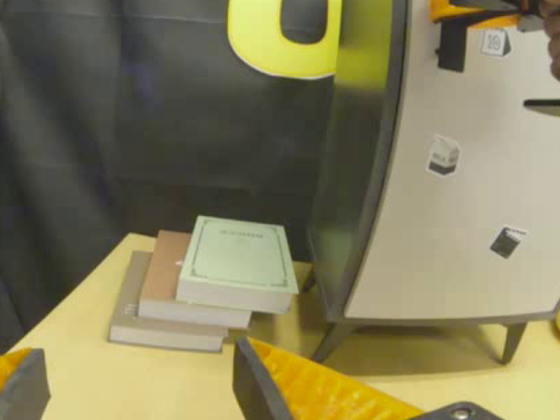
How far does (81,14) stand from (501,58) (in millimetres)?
834

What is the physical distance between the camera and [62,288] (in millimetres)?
1004

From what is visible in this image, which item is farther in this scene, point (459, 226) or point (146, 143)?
point (146, 143)

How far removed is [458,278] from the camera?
21.92 inches

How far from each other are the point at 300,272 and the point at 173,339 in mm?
394

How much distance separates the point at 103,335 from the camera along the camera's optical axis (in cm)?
60.6

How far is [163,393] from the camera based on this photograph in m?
0.52

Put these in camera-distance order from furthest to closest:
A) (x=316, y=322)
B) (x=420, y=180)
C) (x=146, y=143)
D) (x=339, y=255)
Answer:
(x=146, y=143) > (x=316, y=322) > (x=339, y=255) > (x=420, y=180)

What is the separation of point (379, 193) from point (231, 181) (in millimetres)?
512

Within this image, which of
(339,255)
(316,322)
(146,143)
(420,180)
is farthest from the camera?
(146,143)

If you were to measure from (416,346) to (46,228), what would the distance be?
2.811 ft

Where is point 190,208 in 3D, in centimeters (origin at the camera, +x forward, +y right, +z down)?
(98.9, -20.6, -0.2)

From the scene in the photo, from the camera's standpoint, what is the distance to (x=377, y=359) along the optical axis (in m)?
0.68

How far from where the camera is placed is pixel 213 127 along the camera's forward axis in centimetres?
92.0

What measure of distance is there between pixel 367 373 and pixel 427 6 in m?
0.58

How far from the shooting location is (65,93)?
2.731ft

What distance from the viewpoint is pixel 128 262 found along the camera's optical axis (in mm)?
850

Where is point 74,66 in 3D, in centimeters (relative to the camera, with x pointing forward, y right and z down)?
(81.4, -44.1, -35.4)

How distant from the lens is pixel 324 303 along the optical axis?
2.008ft

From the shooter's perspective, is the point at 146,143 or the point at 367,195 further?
the point at 146,143

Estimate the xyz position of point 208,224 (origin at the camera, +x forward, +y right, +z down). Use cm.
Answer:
(83.8, -13.8, 3.4)

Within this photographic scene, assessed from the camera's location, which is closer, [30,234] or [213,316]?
[213,316]

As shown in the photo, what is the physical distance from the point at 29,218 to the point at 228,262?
566 mm
